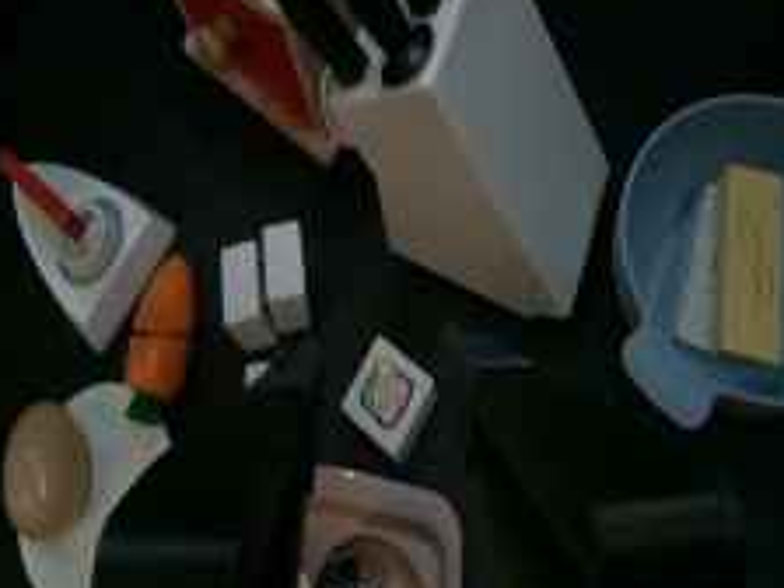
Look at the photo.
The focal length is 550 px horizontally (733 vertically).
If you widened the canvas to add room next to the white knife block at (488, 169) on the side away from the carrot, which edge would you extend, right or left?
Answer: right
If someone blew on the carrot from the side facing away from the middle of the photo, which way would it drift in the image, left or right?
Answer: right
